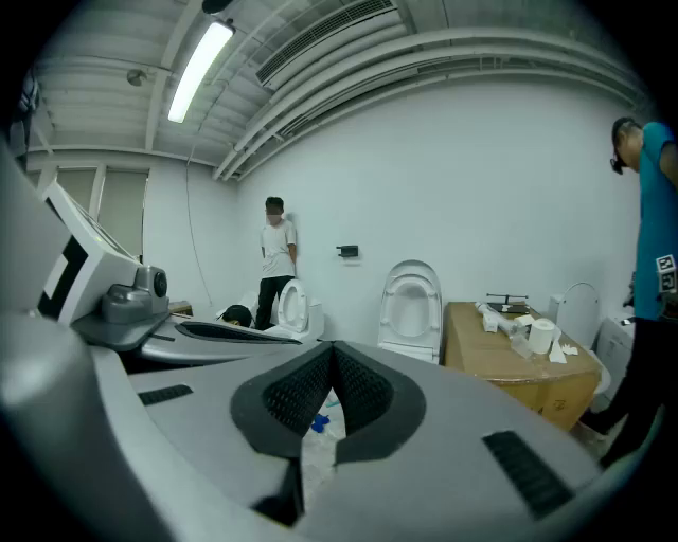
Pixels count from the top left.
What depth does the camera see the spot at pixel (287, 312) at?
~1.47 m
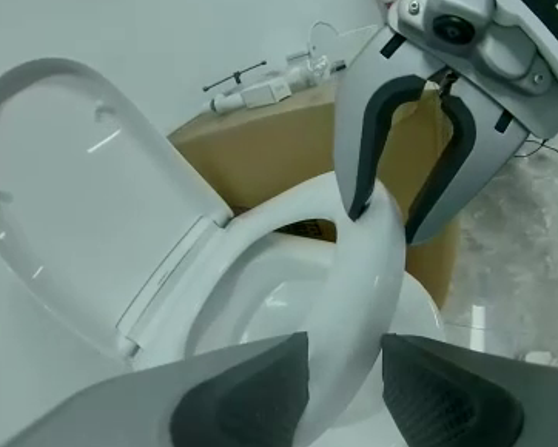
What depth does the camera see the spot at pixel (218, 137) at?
~0.48 m
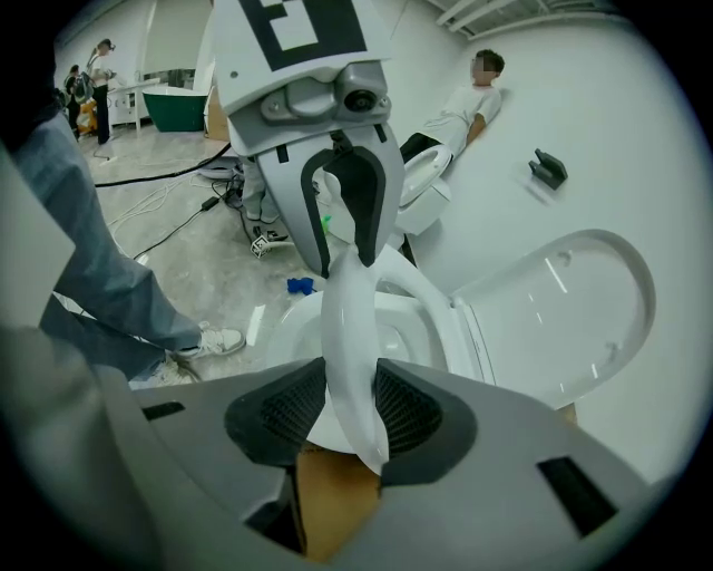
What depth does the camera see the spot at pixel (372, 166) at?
~0.11 m
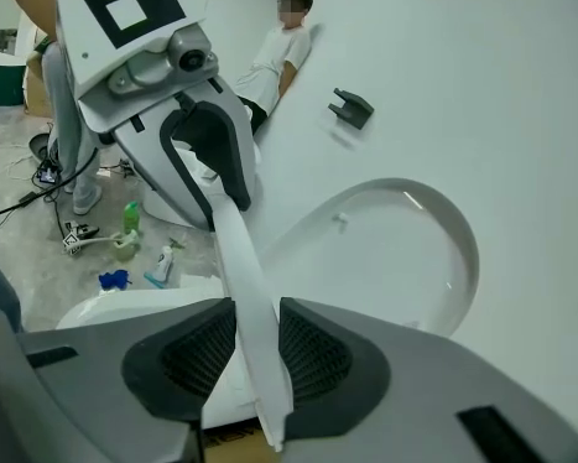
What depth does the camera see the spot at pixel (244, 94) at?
~1.09 m
